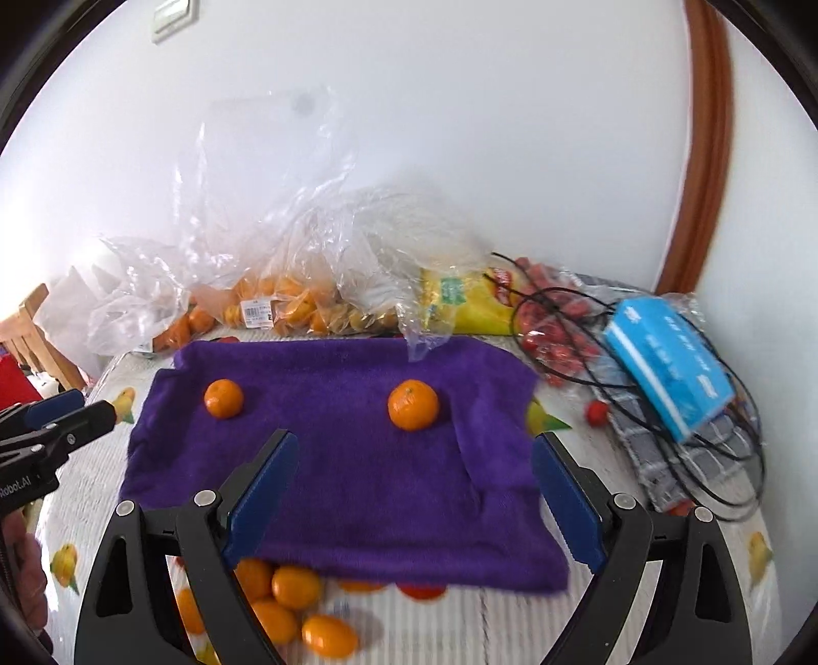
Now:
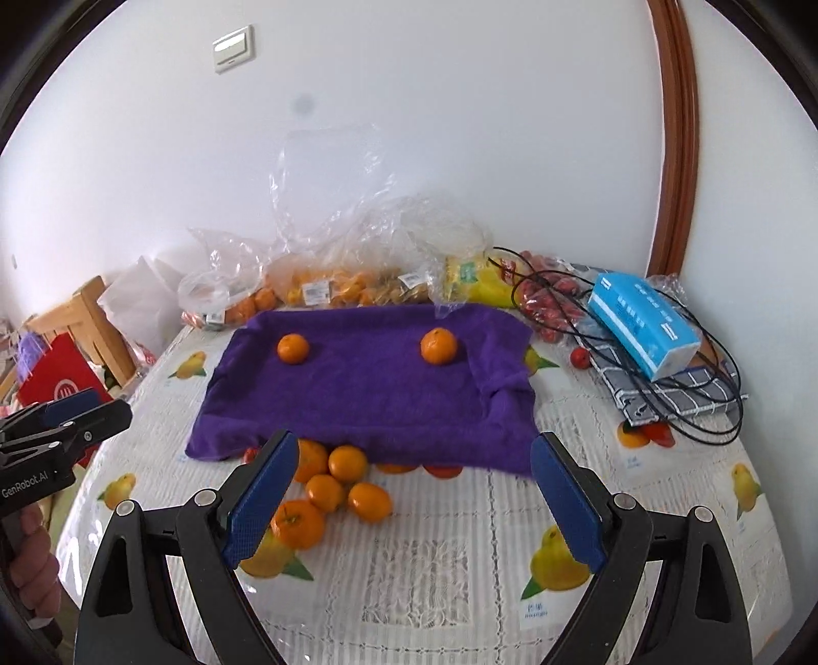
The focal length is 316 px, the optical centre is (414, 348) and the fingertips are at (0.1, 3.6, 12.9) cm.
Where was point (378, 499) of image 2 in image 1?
[338, 635]
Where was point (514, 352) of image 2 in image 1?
[514, 415]
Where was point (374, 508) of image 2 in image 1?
[335, 645]
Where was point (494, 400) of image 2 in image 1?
[493, 496]
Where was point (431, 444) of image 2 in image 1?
[406, 566]
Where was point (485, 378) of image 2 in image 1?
[480, 461]
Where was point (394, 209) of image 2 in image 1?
[354, 205]
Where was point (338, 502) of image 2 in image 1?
[290, 634]
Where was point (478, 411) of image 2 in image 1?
[468, 504]
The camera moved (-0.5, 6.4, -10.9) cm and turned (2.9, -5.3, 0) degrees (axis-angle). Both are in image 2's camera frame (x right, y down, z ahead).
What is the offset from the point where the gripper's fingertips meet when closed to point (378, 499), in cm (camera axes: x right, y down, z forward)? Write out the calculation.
Same point in image 1: (338, 635)
Lens distortion: too large to triangulate
Depth by eye ≈ 22.8 cm
Right of the camera ≈ -2.8 cm
Down from the camera ≈ 11.9 cm
From the fingertips = (right, down, depth) - fingertips = (-2.8, 11.9, 22.8) - (0.1, 3.6, 12.9) = (-2.9, 8.3, 9.9) cm
Is that point where the fingertips would close? no
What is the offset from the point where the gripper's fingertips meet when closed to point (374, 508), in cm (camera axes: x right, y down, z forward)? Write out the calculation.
Same point in image 1: (335, 645)
Lens distortion: too large to triangulate
Depth by eye ≈ 22.4 cm
Right of the camera ≈ -3.1 cm
Down from the camera ≈ 12.6 cm
From the fingertips = (right, down, depth) - fingertips = (-3.1, 12.6, 22.4) - (0.1, 3.6, 12.9) = (-3.2, 9.0, 9.5) cm
Is that point where the fingertips would close? no
